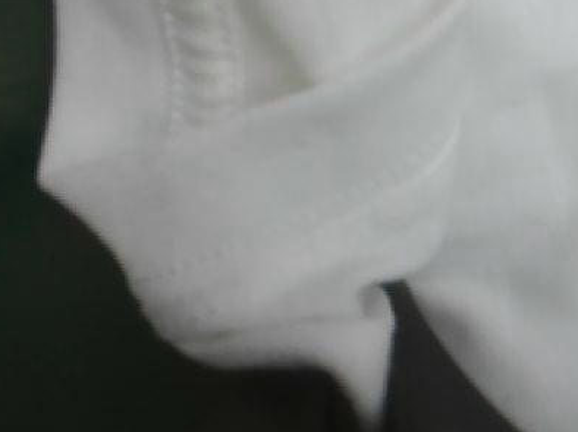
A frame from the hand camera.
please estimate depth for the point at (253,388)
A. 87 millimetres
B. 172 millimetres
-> A.
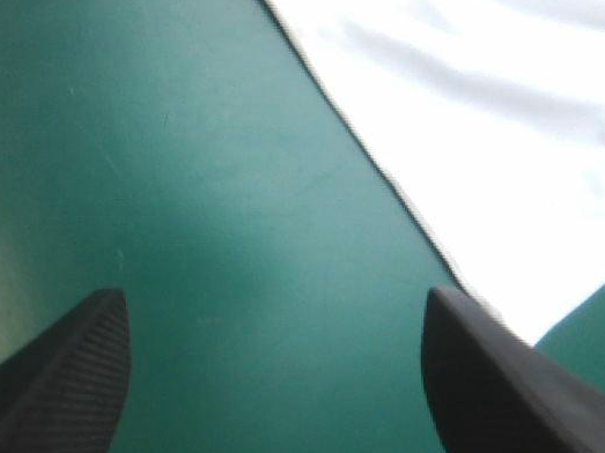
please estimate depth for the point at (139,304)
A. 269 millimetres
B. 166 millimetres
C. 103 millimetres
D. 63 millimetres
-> A.
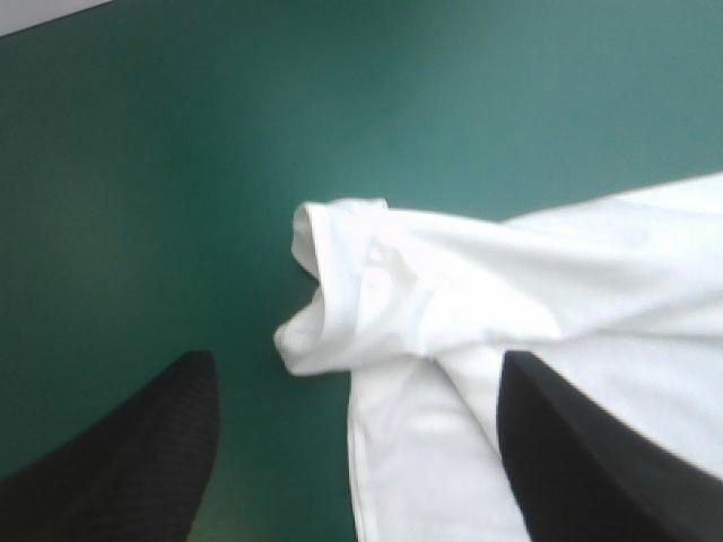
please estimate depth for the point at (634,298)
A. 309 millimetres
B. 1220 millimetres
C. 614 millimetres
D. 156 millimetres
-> A.
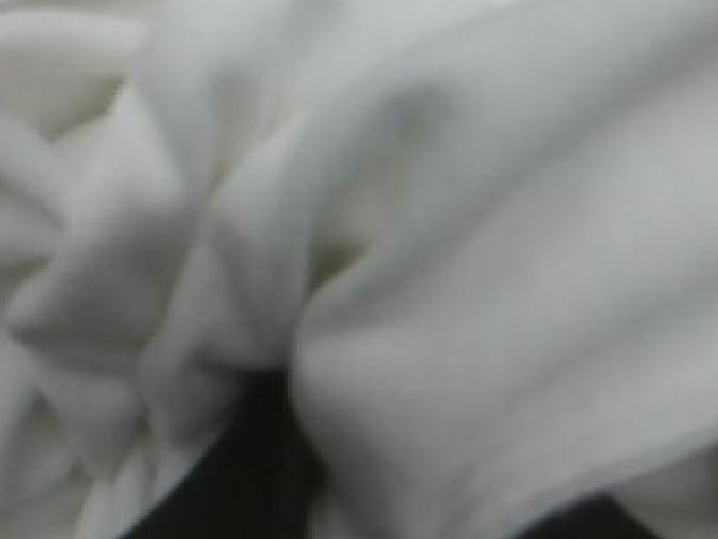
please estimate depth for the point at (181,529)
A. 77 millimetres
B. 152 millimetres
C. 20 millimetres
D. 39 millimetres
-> A.
